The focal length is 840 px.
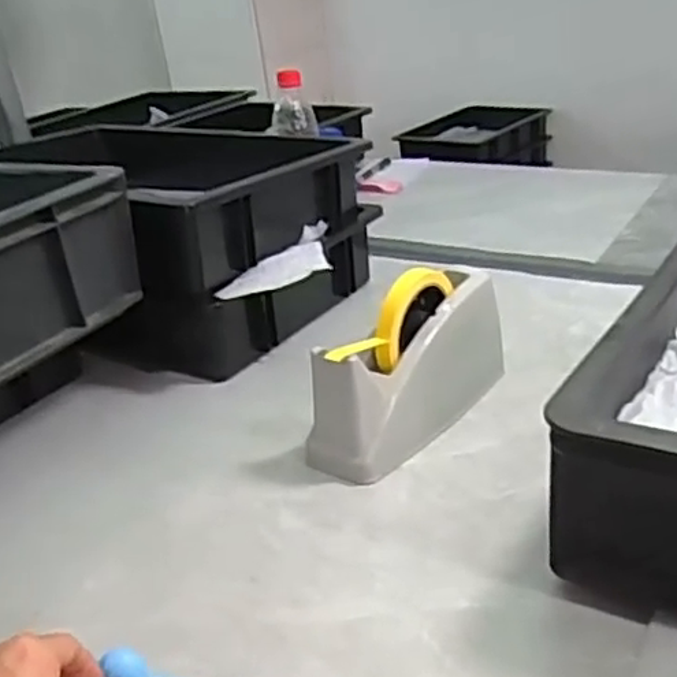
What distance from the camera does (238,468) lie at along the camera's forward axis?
69.0 cm

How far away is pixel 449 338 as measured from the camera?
2.341 feet

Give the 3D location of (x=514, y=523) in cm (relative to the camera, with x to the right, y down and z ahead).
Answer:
(12.4, 12.9, 57.6)

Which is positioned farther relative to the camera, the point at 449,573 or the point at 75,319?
the point at 75,319

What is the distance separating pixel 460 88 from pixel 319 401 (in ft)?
7.36

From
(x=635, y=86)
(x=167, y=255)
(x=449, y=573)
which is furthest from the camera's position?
(x=635, y=86)

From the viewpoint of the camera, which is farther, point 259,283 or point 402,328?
point 259,283

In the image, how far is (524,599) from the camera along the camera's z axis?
0.52 metres

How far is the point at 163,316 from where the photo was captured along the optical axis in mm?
792

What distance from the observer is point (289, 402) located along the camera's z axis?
77.5 cm

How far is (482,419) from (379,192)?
0.66 meters

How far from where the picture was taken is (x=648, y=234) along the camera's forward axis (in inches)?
41.20

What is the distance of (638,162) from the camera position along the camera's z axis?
2516 millimetres

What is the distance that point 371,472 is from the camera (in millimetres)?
641

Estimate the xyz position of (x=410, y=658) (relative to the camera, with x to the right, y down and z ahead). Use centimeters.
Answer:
(4.2, 18.8, 48.3)

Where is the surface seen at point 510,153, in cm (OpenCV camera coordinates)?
(48.1, -51.4, 233.6)

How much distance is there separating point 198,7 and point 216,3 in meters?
0.06

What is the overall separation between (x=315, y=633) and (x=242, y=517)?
0.14 meters

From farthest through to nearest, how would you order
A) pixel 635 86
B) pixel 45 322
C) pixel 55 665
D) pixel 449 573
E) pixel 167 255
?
pixel 635 86 > pixel 167 255 > pixel 45 322 > pixel 449 573 > pixel 55 665

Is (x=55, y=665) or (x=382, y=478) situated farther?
(x=382, y=478)

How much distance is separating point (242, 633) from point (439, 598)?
125 mm

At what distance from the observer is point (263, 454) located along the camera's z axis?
70.1 centimetres

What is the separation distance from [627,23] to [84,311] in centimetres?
220.7
